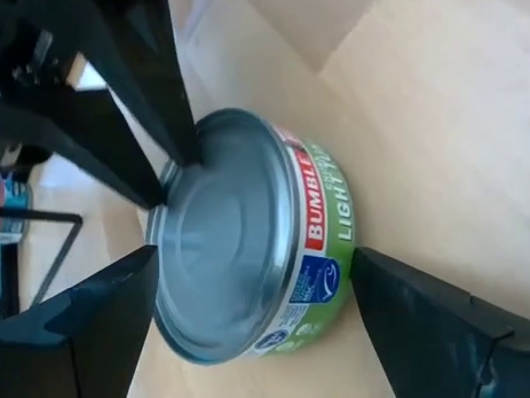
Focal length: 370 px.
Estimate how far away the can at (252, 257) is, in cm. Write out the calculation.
Real size ≈ 7.2 cm
Edge pixels: (236, 109), (264, 354)
Apparent size = sqrt((264 - 236)^2 + (354 - 109)^2) = 247 px
Distance from the camera = focal length * real size / apparent size = 370 * 7.2 / 247 = 10.8 cm
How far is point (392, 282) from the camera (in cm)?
8.6
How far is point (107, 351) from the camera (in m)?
0.066
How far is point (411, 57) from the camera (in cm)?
9.7
